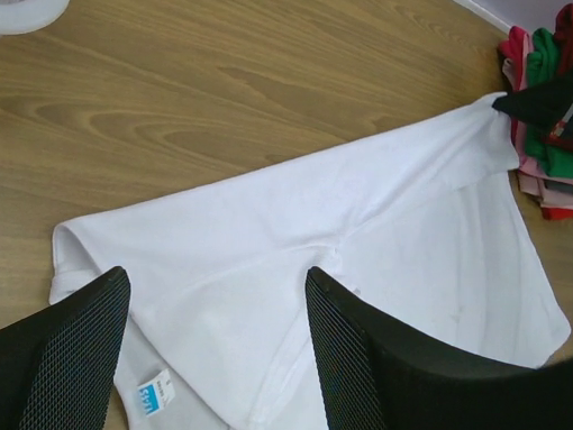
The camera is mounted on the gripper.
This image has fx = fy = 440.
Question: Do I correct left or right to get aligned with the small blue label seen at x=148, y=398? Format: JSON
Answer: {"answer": "left"}

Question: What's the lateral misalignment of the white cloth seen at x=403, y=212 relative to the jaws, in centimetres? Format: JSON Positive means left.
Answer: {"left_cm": -18.9}

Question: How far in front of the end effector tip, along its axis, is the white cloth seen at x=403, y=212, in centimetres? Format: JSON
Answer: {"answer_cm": 22.6}

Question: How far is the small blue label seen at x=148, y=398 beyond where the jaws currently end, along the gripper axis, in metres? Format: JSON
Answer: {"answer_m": 0.017}

